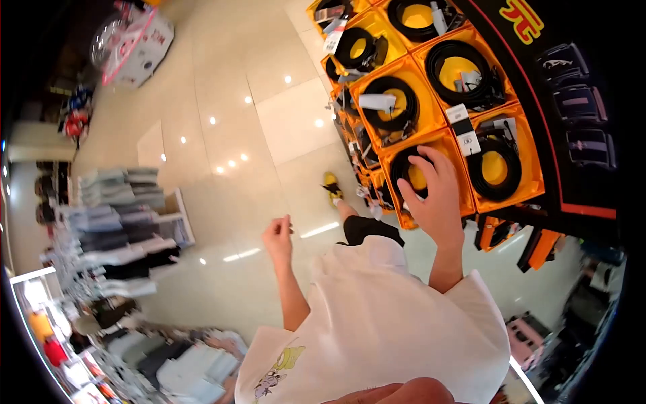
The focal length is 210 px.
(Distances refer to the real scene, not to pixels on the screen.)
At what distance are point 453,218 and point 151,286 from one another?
1474 mm

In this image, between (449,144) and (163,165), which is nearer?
(449,144)

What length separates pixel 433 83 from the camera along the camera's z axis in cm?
26.8

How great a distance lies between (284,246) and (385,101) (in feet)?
1.24

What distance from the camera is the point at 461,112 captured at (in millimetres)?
242

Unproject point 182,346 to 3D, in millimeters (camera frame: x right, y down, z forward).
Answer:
(-1356, 1444, 1350)

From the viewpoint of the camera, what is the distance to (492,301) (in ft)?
0.72

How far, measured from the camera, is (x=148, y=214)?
124.9cm

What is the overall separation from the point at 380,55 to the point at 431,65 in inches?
4.92

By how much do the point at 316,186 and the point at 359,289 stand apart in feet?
3.91

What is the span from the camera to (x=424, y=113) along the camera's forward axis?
1.070ft

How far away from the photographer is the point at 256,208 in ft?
5.40

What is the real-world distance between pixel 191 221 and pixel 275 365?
6.542 feet

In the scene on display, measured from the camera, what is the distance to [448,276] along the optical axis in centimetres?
29.0

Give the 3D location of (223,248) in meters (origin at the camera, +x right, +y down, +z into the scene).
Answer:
(-0.885, 0.433, 1.766)

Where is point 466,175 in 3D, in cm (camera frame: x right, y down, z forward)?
(24.1, -4.3, 27.3)

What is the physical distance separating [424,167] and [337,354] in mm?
289

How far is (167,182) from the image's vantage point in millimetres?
1912

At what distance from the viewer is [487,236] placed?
55.5 centimetres
